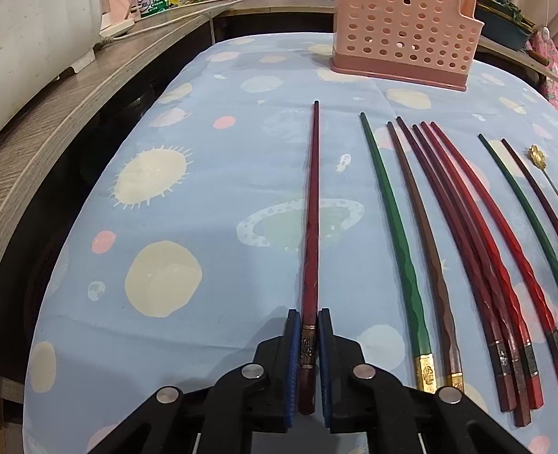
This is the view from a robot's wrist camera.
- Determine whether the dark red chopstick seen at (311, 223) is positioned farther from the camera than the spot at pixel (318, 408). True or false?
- true
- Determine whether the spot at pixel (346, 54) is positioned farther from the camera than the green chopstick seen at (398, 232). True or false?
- true
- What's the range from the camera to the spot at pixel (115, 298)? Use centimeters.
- roughly 13.7 cm
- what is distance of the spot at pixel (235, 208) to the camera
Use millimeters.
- roughly 170 mm
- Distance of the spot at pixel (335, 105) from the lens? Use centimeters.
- roughly 24.0 cm
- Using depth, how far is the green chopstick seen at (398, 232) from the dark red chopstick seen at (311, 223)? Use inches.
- roughly 2.0 in
